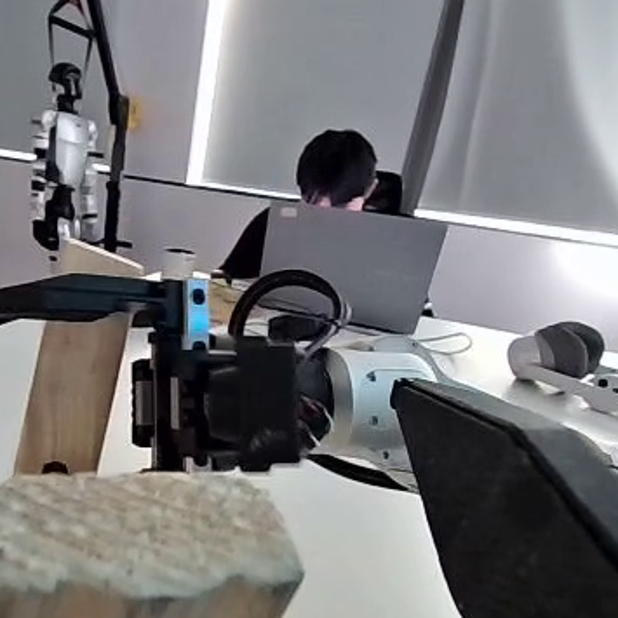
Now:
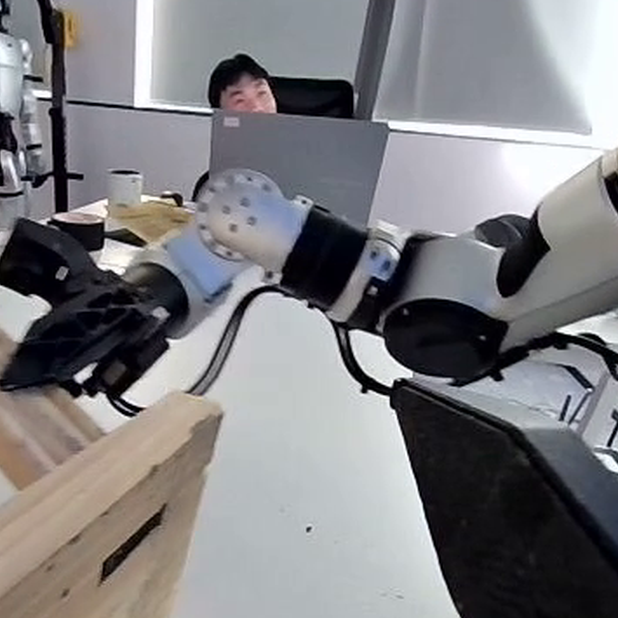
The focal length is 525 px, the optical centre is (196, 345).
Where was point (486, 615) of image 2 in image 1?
on the gripper
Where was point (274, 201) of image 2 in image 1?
moved
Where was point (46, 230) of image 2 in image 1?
moved
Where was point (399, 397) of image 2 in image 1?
on the gripper
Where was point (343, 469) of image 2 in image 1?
[418, 602]
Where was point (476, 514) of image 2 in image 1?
on the gripper
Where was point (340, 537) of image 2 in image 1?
out of view
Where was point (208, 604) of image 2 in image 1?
out of view
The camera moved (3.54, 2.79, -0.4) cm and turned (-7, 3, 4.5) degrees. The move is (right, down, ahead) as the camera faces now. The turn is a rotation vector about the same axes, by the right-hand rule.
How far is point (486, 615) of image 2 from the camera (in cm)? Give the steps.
Same point in image 1: it moves with the camera, so can't triangulate
Depth ≈ 6.8 cm
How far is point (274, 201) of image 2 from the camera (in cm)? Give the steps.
Same point in image 1: it moved, so can't triangulate
Depth ≈ 32.4 cm
